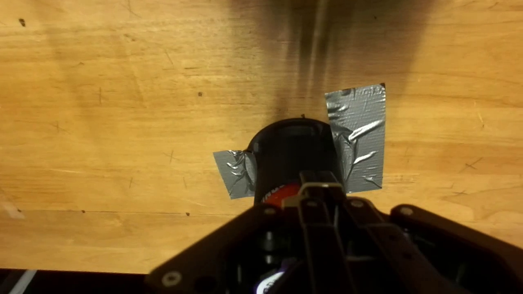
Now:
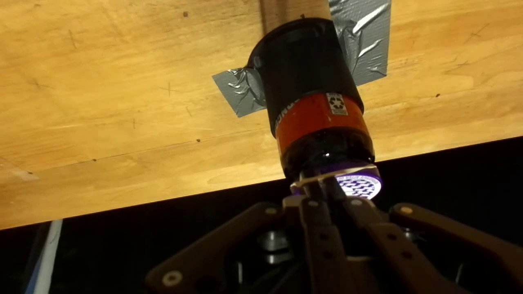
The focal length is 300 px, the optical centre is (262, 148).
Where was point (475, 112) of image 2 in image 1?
hidden
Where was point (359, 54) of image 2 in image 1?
[355, 161]
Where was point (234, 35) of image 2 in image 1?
[239, 120]
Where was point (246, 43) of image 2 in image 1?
[249, 129]
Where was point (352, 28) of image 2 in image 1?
[348, 135]
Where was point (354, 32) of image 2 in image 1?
[349, 139]
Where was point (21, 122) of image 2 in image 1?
[30, 158]
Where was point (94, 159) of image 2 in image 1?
[83, 211]
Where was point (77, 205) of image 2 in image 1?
[51, 257]
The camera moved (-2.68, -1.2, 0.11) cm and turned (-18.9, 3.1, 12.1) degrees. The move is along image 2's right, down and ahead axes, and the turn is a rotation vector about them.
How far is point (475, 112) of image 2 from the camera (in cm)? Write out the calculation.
In image 1: hidden, so can't triangulate
Depth by eye ≈ 40.4 cm
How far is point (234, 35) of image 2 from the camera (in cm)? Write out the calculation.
In image 1: (239, 120)
Lens distortion: small
Without the rotation = (239, 120) rotated by (18.9, -3.1, -12.1) degrees = (203, 21)
Parallax in x = 203 − 234 = -31 px
Pixels from centre = 203 − 262 = -59 px
Depth = (focal length × move right − pixels from centre × move ahead) ÷ parallax = (300 × (-2.68) − (-59) × 0.11) ÷ (-31) = (-804 − (-6.49)) ÷ (-31) = -797.51 ÷ (-31) = 25.7 cm
